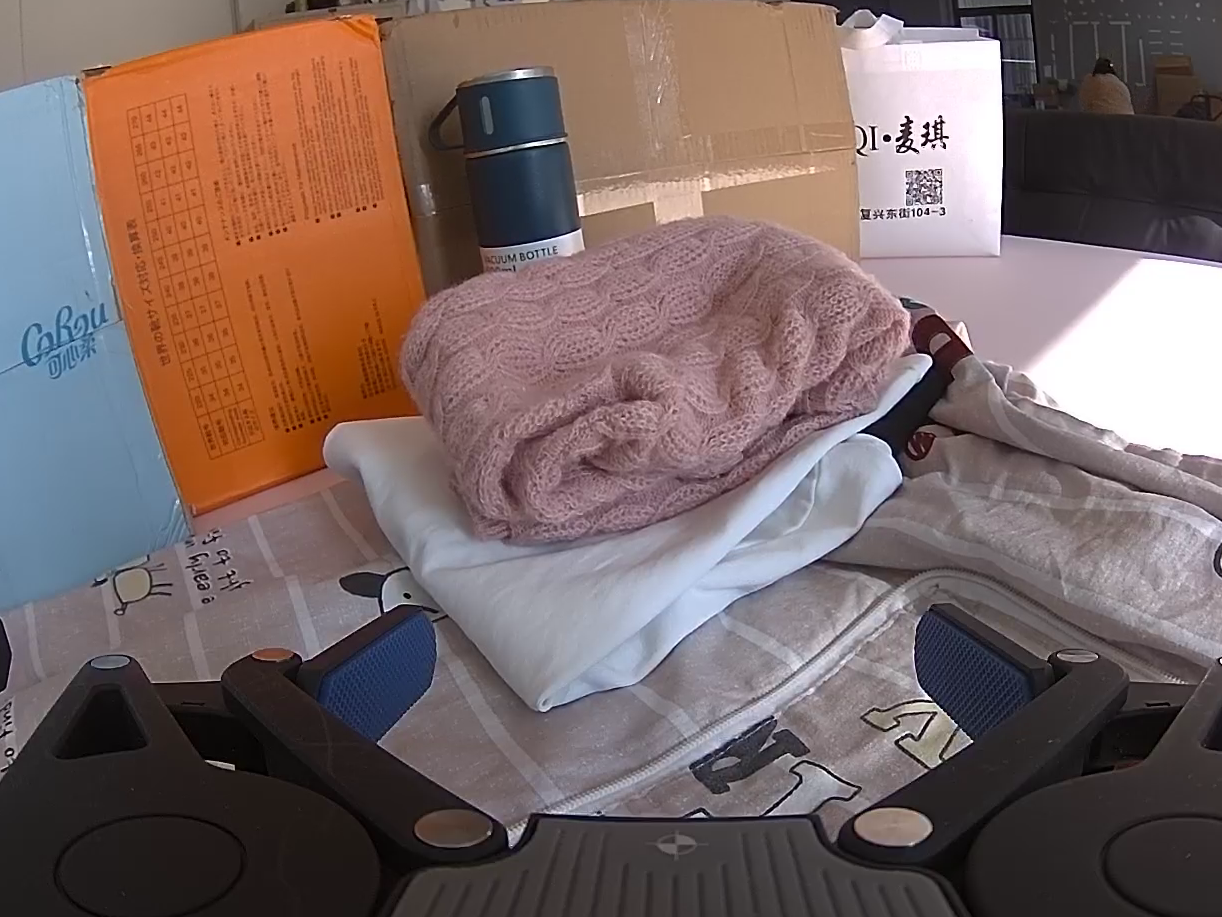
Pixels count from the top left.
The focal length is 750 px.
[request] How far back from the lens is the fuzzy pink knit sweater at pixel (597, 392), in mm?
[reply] 252 mm, roughly.
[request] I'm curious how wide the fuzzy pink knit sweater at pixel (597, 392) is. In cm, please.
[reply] Looks like 18.2 cm.
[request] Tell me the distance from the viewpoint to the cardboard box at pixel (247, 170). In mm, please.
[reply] Estimated at 383 mm.
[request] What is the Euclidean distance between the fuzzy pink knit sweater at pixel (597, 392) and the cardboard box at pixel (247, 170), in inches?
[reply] approx 12.0 in
